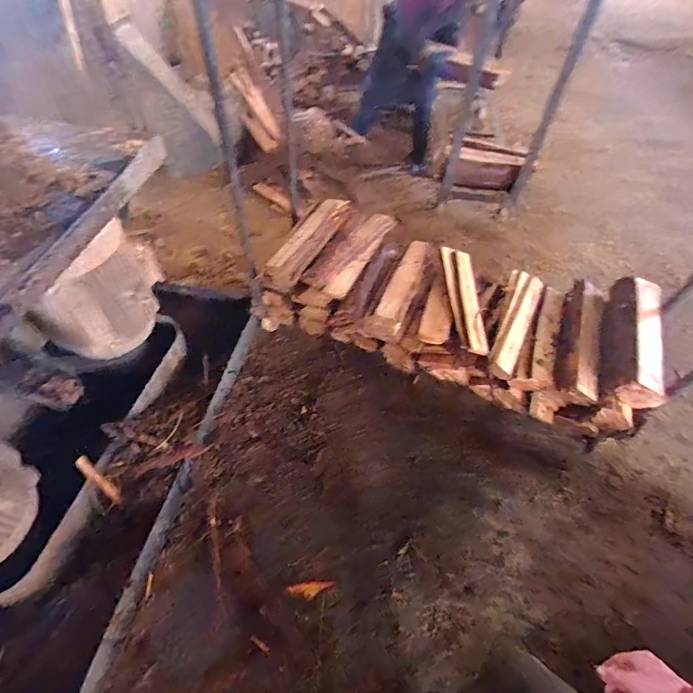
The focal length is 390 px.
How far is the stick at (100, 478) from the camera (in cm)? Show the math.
Edge pixels: (77, 459), (121, 502)
True size ~ 18.9 cm
Size in pixels = sqrt((121 - 77)**2 + (502 - 459)**2) = 62 px
Distance = focal length * true size / size in pixels = 390 * 18.9 / 62 = 118.9 cm
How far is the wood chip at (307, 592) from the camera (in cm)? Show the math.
Edge pixels: (286, 592), (334, 583)
True size ~ 14.8 cm
Size in pixels = sqrt((334 - 286)**2 + (592 - 583)**2) = 49 px
Distance = focal length * true size / size in pixels = 390 * 14.8 / 49 = 117.8 cm
